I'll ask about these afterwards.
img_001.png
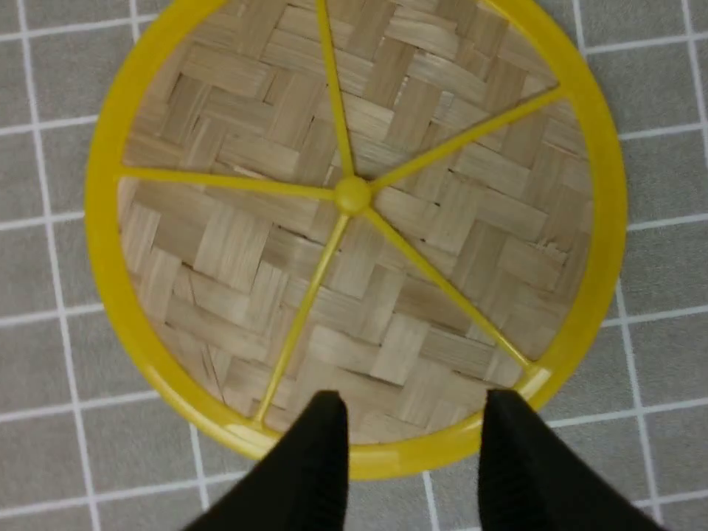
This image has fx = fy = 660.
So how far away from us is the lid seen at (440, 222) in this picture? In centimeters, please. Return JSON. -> {"answer_cm": 24.7}
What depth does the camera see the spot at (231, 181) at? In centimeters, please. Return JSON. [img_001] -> {"answer_cm": 25.1}
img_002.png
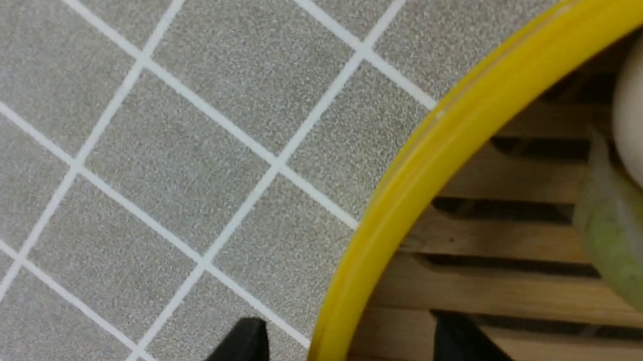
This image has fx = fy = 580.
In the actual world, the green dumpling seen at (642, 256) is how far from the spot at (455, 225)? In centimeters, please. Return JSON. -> {"answer_cm": 4.0}
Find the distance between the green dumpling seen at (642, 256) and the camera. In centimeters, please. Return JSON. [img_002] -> {"answer_cm": 11.0}
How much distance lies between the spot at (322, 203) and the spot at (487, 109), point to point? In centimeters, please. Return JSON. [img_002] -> {"answer_cm": 8.2}
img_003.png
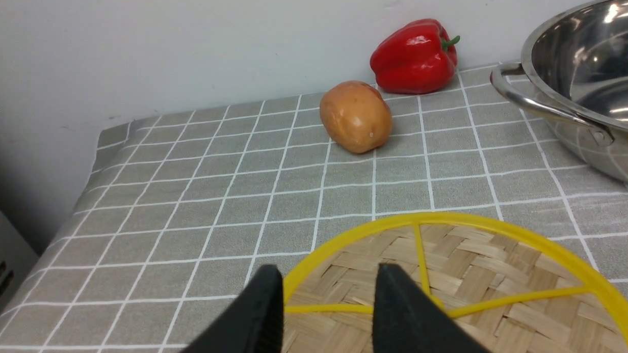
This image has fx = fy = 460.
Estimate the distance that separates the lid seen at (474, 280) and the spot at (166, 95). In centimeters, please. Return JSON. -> {"answer_cm": 48.8}
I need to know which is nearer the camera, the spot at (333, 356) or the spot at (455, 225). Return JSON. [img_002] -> {"answer": "spot at (333, 356)"}
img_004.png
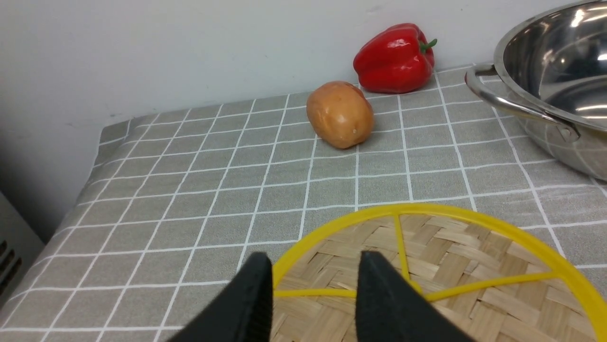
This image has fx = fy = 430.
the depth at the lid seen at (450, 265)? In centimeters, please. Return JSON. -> {"answer_cm": 26.3}
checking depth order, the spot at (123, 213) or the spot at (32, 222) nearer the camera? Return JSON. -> {"answer": "spot at (123, 213)"}
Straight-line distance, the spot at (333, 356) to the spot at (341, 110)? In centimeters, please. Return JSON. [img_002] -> {"answer_cm": 7.3}
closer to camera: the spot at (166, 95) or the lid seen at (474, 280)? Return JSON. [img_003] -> {"answer": "lid seen at (474, 280)"}
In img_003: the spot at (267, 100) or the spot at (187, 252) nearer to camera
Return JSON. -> {"answer": "spot at (187, 252)"}
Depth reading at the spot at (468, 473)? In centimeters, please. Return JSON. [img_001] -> {"answer_cm": 27.4}
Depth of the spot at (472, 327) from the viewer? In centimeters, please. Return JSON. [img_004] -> {"answer_cm": 22.6}
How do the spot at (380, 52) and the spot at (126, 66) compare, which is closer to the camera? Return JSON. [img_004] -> {"answer": "spot at (380, 52)"}
